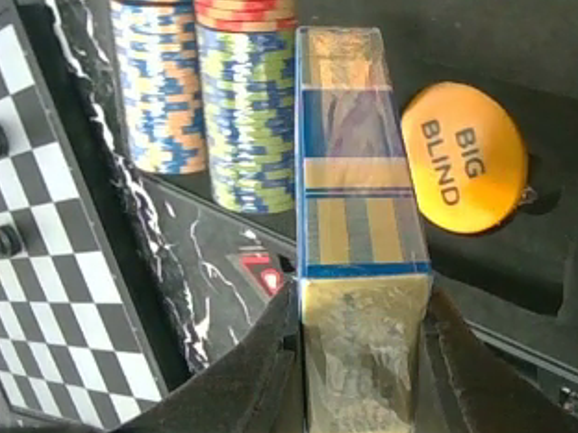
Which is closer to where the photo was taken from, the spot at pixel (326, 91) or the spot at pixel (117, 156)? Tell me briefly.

The spot at pixel (326, 91) is closer to the camera.

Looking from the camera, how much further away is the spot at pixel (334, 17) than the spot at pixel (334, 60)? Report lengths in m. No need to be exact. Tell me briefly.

The spot at pixel (334, 17) sits 0.06 m further back.

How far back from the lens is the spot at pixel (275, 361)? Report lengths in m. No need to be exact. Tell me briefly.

That's 0.10 m.

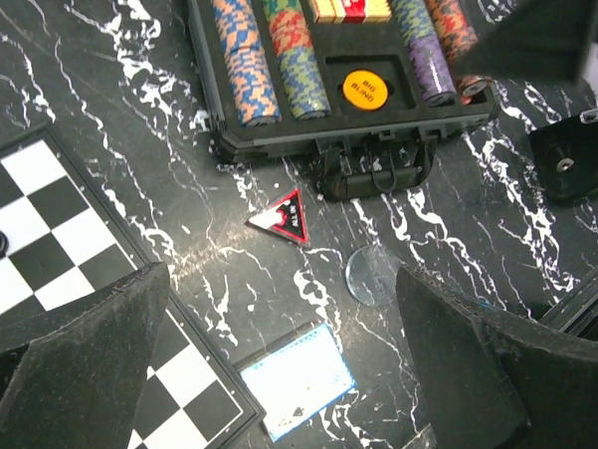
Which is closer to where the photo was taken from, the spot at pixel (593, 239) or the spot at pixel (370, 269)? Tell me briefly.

The spot at pixel (370, 269) is closer to the camera.

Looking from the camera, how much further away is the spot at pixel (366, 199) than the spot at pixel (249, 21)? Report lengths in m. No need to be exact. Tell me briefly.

The spot at pixel (366, 199) sits 0.07 m further back.

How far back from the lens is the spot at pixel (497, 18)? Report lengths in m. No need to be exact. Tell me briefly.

That's 0.58 m.

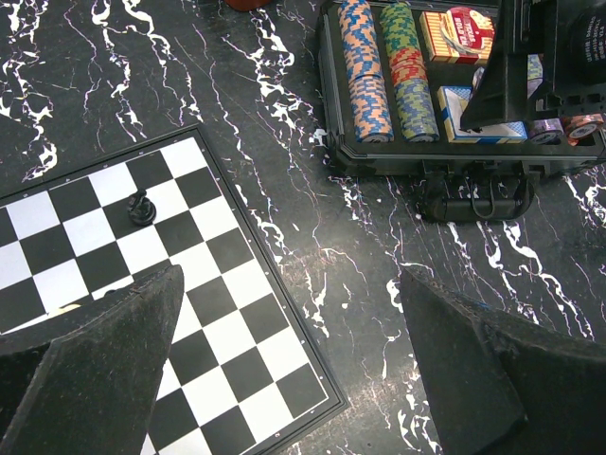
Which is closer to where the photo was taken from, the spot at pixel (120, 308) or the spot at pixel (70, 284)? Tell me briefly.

The spot at pixel (120, 308) is closer to the camera.

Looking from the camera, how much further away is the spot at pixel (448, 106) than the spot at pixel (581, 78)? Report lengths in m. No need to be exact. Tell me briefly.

The spot at pixel (448, 106) sits 0.12 m further back.

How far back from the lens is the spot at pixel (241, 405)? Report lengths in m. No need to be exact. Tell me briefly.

That's 0.31 m.

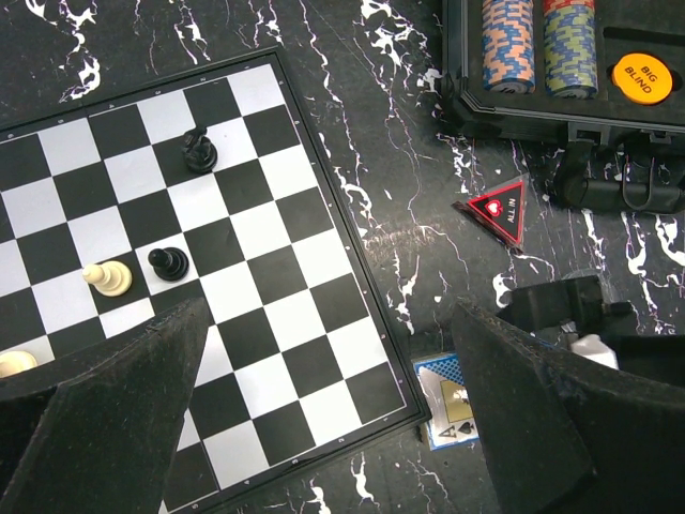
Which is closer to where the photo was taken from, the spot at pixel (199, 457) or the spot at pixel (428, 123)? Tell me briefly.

The spot at pixel (199, 457) is closer to the camera.

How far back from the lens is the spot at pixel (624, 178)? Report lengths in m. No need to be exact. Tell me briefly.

That's 0.35 m.

